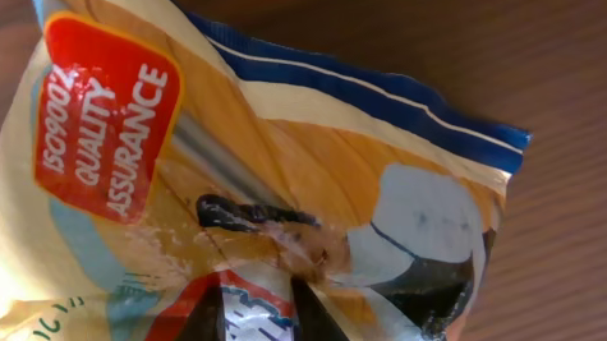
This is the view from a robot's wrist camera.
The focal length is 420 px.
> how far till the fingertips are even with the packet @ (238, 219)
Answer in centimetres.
0.9
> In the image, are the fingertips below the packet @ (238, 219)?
yes
